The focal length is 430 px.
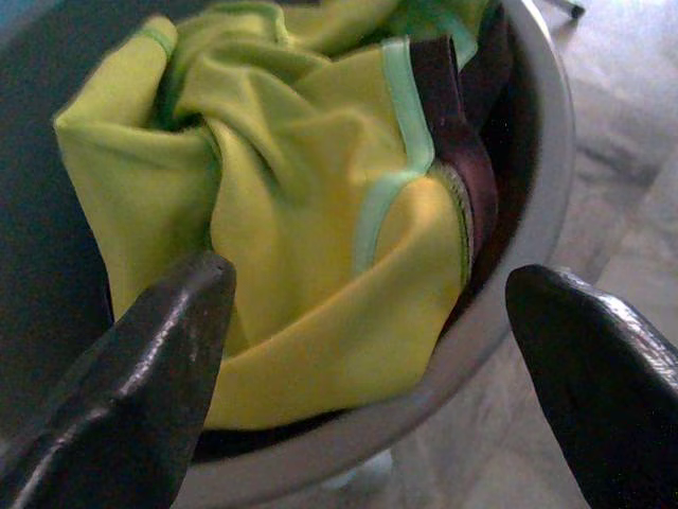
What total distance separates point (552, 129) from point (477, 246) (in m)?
0.065

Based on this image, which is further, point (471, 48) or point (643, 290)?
point (643, 290)

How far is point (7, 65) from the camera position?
10.24 inches

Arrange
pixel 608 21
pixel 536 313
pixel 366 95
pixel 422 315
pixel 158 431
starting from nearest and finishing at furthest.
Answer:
pixel 158 431
pixel 536 313
pixel 422 315
pixel 366 95
pixel 608 21

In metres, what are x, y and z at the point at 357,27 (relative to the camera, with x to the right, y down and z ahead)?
(0.008, -0.102, 0.189)

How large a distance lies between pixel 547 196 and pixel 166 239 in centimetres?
13.9

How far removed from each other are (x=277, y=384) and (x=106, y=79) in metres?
0.130

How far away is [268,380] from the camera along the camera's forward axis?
0.124 metres

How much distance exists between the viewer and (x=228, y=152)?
0.153 m

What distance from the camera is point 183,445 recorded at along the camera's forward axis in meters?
0.071

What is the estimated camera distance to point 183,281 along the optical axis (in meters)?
0.079

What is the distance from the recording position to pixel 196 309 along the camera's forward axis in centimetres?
7.4

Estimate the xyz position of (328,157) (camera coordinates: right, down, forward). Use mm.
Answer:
(-4, -35, 152)

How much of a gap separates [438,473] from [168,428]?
68.0 centimetres

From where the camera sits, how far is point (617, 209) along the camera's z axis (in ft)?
2.572

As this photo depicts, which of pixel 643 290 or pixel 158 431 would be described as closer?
pixel 158 431

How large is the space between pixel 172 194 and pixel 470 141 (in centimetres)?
10.8

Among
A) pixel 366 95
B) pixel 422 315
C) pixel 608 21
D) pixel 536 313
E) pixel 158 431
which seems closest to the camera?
pixel 158 431

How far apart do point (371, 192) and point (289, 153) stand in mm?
42

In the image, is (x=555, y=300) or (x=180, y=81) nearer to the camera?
(x=555, y=300)

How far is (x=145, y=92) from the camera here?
0.166 meters

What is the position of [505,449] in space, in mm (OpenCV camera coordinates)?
(254, 297, 647)

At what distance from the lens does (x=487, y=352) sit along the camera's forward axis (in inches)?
4.82
